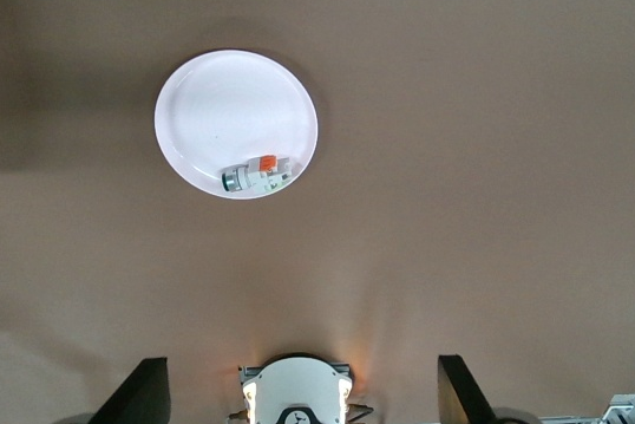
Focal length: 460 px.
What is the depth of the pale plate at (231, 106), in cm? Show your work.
True size ≈ 18.2 cm
Edges: (155, 124), (316, 124)
Size in the image = 316 − 155 = 161 px
Distance from the camera = focal length × true size ÷ size in the image = 460 × 18.2 ÷ 161 = 52.0 cm
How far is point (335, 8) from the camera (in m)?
0.477
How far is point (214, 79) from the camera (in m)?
0.502
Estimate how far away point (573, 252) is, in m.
0.679
